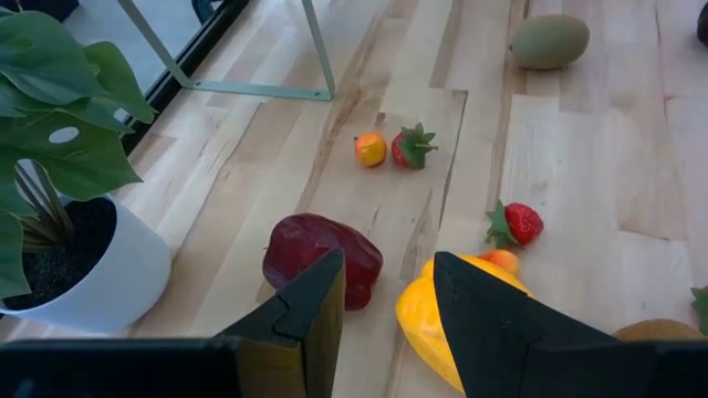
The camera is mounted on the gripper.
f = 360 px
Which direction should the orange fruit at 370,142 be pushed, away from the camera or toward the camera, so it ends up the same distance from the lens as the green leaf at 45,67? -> Toward the camera.
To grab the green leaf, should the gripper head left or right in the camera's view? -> Left.
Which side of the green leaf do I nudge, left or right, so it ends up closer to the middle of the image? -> Left.
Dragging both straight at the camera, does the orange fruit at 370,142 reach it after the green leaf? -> Yes.
